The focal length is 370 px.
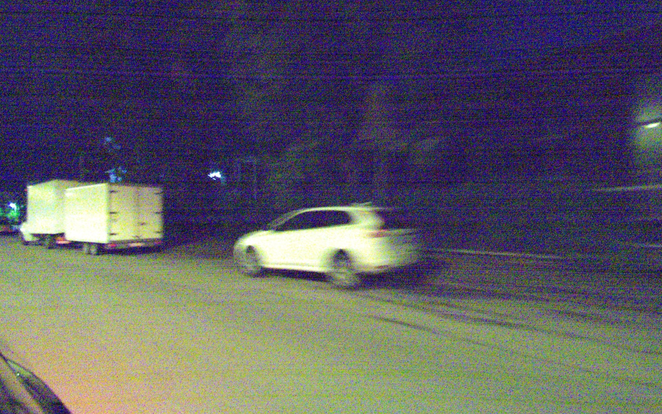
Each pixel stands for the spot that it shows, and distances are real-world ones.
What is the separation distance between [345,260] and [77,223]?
13.5m

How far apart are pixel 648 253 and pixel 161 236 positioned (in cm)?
1556

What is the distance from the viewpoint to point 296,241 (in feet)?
26.0

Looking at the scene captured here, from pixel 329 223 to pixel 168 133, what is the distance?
15.0m

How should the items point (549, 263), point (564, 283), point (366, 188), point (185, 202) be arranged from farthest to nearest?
point (185, 202) > point (366, 188) > point (549, 263) > point (564, 283)

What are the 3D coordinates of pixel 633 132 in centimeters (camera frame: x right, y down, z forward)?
(1058, -253, 1282)

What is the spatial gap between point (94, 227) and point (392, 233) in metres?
12.7

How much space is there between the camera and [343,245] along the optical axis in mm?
7126

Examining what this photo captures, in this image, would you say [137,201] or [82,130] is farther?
[82,130]

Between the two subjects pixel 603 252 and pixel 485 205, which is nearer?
pixel 603 252

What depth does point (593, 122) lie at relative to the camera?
44.7ft

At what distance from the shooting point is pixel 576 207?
8584 millimetres

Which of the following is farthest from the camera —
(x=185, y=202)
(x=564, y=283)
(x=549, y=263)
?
(x=185, y=202)

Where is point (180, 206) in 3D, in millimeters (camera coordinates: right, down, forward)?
(-7822, -12, 18981)

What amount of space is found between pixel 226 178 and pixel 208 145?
304 cm

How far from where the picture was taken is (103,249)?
1504 centimetres

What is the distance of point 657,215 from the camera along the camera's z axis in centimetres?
1245

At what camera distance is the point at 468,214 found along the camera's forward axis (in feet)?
33.1

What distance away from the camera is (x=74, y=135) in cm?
2408

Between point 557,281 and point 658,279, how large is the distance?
1.82 metres

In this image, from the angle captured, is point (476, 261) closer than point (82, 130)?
Yes

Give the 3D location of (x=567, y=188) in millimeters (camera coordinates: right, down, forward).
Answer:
(5484, -422, 8482)

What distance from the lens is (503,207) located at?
9379mm
